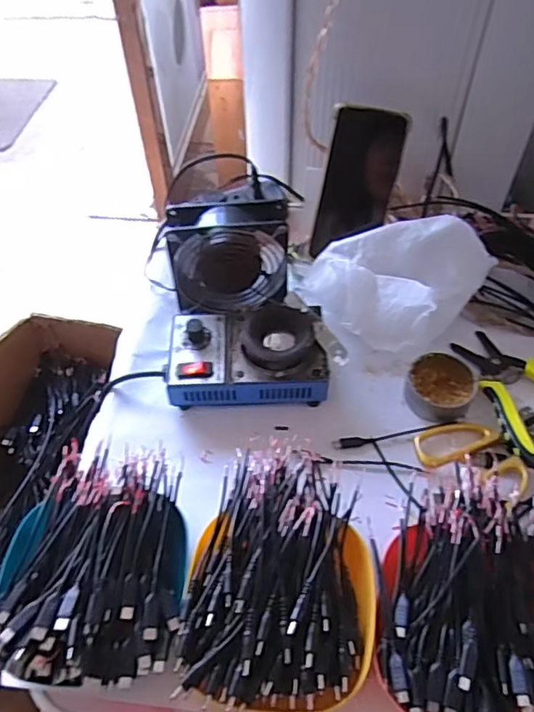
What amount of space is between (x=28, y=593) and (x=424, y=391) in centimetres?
37.1

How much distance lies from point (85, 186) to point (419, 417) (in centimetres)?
139.5

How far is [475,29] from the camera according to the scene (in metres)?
0.56

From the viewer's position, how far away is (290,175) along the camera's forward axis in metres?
0.76

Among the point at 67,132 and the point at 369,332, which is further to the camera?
the point at 67,132

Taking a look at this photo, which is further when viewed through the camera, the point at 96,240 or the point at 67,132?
the point at 67,132

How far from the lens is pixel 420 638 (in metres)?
0.39

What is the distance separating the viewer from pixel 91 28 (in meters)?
2.21

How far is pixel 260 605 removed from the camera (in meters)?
0.39

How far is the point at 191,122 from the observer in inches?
62.27

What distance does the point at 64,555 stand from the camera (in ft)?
1.36

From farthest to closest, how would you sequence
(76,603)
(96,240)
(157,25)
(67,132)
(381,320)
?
(67,132)
(96,240)
(157,25)
(381,320)
(76,603)

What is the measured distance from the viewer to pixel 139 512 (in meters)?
0.43

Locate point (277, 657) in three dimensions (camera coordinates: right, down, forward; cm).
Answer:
(0.7, 19.9, 37.4)

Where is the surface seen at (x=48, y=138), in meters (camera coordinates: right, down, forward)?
(-0.682, -0.682, 1.772)

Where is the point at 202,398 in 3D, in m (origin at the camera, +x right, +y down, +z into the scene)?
(-0.060, 0.039, 0.526)

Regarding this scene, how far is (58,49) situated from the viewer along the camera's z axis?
214.4cm

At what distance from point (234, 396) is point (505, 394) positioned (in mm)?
251

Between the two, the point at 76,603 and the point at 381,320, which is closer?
the point at 76,603

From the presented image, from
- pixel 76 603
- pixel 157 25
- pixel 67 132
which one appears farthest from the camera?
pixel 67 132

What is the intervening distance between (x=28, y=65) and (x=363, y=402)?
214.5 cm

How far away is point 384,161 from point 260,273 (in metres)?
0.17

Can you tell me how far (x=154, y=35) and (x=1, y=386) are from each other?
0.88m
